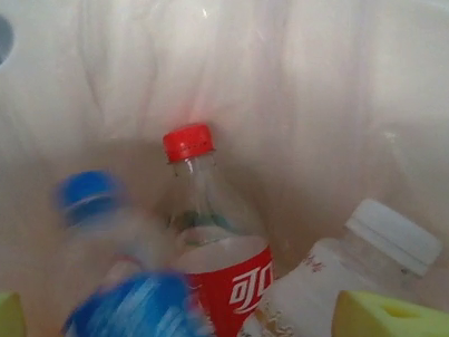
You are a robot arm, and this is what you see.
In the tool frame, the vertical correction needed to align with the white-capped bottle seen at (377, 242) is 5.4 cm down.
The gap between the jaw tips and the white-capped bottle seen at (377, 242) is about 14.2 cm.
